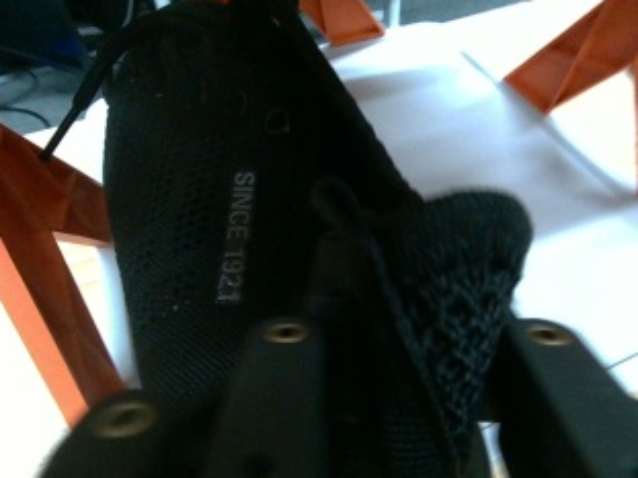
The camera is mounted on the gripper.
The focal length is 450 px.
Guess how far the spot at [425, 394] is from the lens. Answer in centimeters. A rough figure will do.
7 centimeters.

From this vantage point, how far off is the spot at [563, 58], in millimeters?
214 millimeters.

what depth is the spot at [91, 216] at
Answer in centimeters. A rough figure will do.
18 centimeters.

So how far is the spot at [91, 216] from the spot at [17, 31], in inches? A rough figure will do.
57 inches.

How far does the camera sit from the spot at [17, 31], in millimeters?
1282 millimeters.

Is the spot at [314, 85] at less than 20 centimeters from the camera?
Yes.

